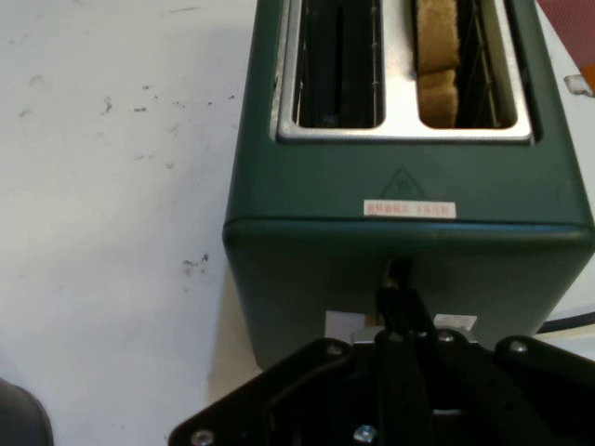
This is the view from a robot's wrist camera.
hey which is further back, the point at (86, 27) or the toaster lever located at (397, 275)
point at (86, 27)
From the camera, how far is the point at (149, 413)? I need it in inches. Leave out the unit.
12.4
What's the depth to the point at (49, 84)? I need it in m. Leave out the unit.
0.464
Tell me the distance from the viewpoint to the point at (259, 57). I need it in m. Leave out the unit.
0.239
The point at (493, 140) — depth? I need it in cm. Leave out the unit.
20.3
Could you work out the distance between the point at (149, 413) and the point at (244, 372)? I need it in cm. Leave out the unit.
5.7
